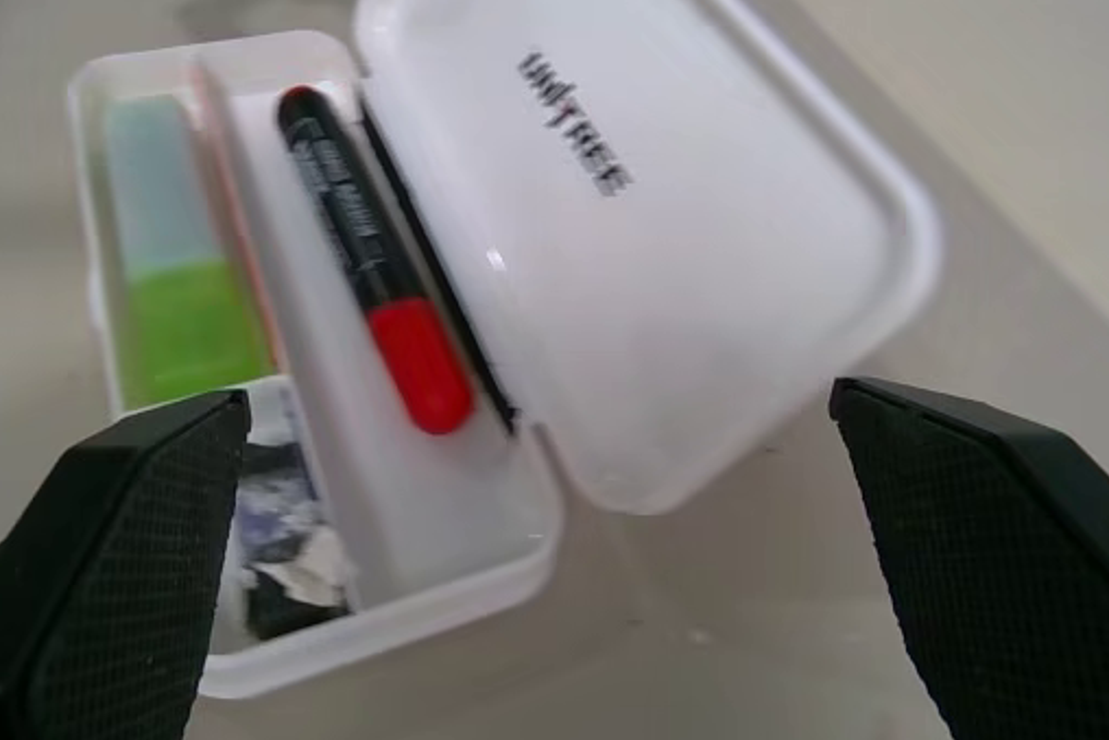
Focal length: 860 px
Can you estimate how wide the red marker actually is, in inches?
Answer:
around 0.7 in
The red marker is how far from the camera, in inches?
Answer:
around 8.3 in
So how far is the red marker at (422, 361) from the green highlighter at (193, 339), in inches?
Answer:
around 2.2 in
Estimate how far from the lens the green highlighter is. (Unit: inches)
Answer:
around 8.3 in
